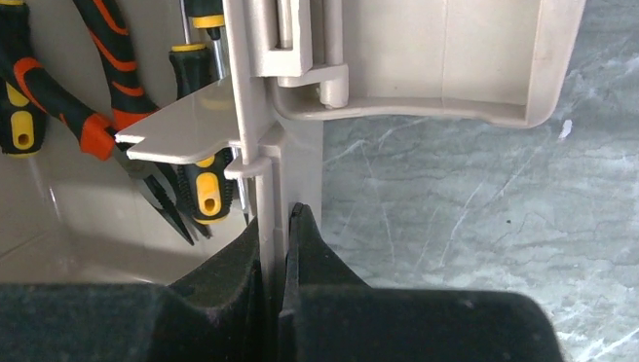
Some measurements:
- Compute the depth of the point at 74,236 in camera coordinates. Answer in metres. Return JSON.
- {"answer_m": 0.256}
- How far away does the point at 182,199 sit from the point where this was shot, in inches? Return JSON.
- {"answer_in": 7.9}
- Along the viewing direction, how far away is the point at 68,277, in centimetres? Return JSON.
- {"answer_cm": 26.1}
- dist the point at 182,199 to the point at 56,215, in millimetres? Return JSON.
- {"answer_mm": 106}
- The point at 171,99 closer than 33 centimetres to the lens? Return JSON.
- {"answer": true}
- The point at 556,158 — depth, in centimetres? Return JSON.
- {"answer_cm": 17.8}
